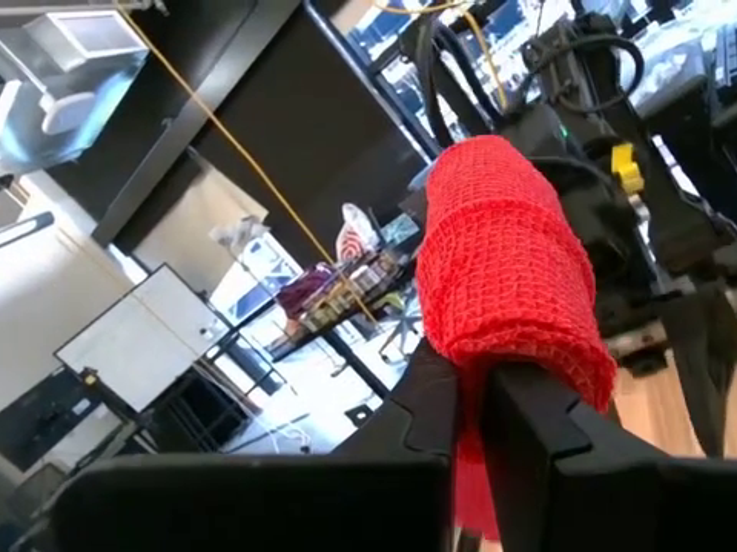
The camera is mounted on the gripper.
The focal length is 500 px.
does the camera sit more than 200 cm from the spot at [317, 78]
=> yes
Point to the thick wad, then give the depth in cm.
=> [512, 276], 10 cm
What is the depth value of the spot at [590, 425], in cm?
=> The depth is 6 cm.
